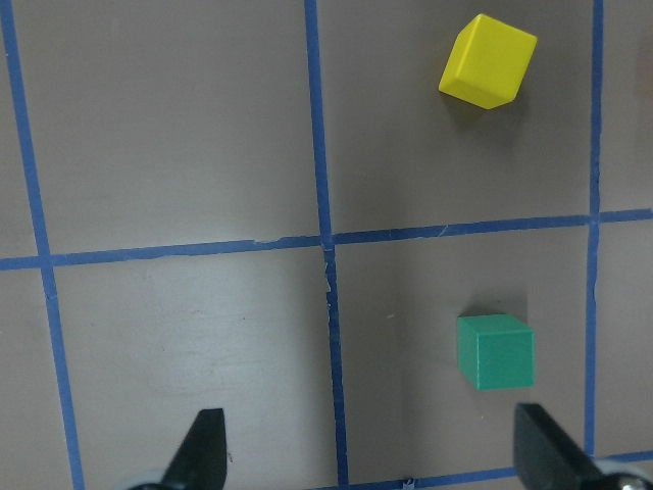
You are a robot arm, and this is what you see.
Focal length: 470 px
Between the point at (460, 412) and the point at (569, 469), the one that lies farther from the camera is the point at (460, 412).
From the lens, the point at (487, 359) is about 15.1 inches away.
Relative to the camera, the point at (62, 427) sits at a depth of 16.5 inches.
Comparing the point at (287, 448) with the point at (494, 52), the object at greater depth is the point at (287, 448).
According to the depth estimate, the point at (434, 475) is 17.7 inches from the camera.
